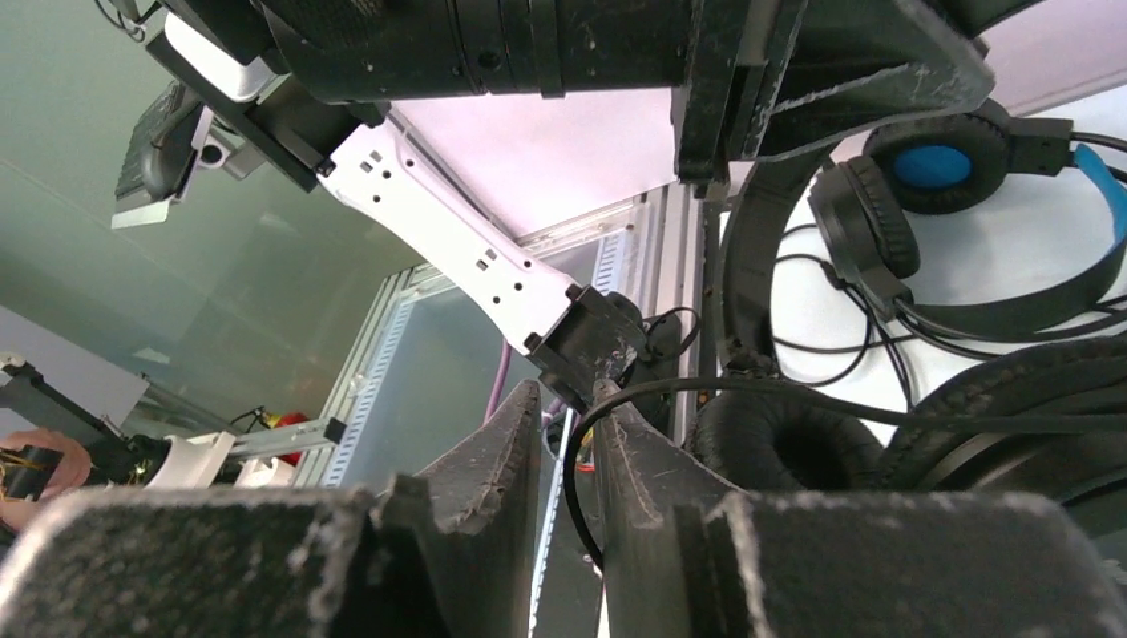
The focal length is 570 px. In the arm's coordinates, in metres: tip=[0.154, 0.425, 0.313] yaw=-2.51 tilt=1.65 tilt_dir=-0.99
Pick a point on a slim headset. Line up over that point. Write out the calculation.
Slim headset: pixel (937, 162)
Where the gripper would land: below the image
Error right in the image ≈ 0.182 m
Error up in the image ≈ 0.296 m
Image right, in the arm's axes = (cos(yaw), sin(yaw)) = (cos(-2.51), sin(-2.51)) = (-0.807, -0.590)
Image up, in the arm's axes = (-sin(yaw), cos(yaw)) = (0.590, -0.807)
Move = error right × image right + error up × image up = 0.182 × (-0.807, -0.590) + 0.296 × (0.590, -0.807) = (0.028, -0.346) m
New position = tip + move = (0.154, 0.425) + (0.028, -0.346) = (0.182, 0.079) m
Length of the move = √(0.028² + (-0.346)²) = 0.347 m
Already lined up (within 0.02 m)? 0.347 ≥ 0.02, so no
